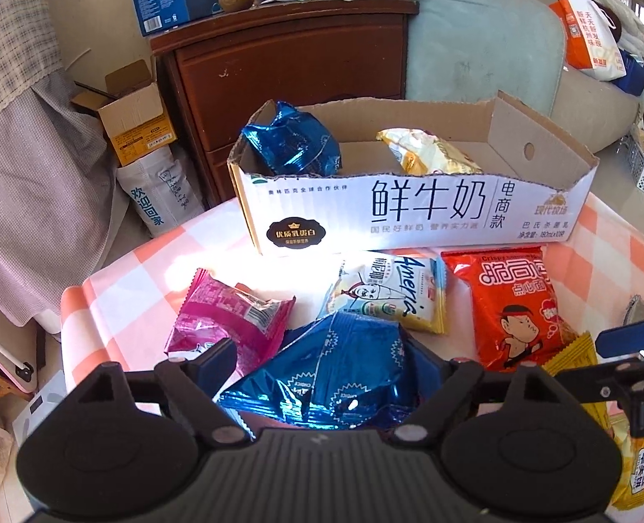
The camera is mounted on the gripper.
- more distant of the point at (x=440, y=409) / the blue bag near (x=323, y=378): The blue bag near (x=323, y=378)
- the point at (x=110, y=254) observed depth: 53.5 cm
- the point at (x=516, y=471) distance from lens: 4.1 cm
- the point at (x=229, y=396) observed depth: 12.1 cm
- the point at (x=104, y=190) depth estimate: 48.1 cm
